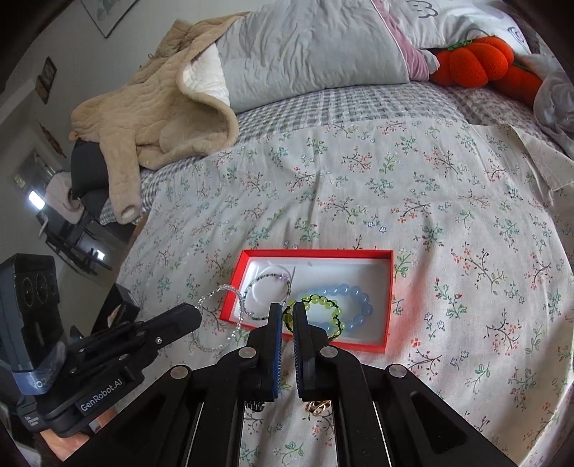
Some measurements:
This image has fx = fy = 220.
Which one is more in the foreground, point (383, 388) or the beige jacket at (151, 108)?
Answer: Point (383, 388).
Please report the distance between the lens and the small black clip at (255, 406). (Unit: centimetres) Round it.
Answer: Approximately 22 centimetres.
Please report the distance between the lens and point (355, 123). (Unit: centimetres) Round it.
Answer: Approximately 37 centimetres.
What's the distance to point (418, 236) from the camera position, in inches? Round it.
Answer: Approximately 10 inches.
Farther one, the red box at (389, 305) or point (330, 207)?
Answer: Point (330, 207).
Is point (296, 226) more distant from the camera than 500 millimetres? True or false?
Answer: False.
